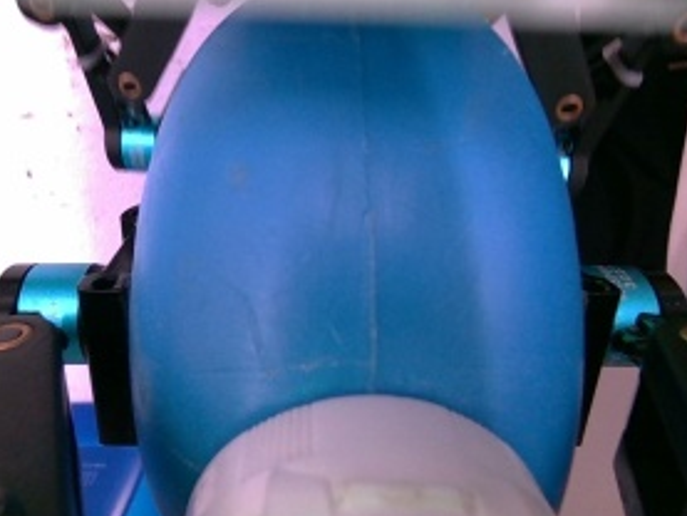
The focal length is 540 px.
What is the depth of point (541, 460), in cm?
6.6
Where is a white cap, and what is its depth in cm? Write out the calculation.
Position in the image: (358, 460)
Edges: (214, 461), (519, 461)
Size in the image = 519 - 214 = 305 px
Physical size ≈ 3.3 cm
Depth = focal length · physical size / size in the image = 540 · 3.3 / 305 = 5.8 cm
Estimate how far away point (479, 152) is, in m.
0.069
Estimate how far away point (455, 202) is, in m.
0.067
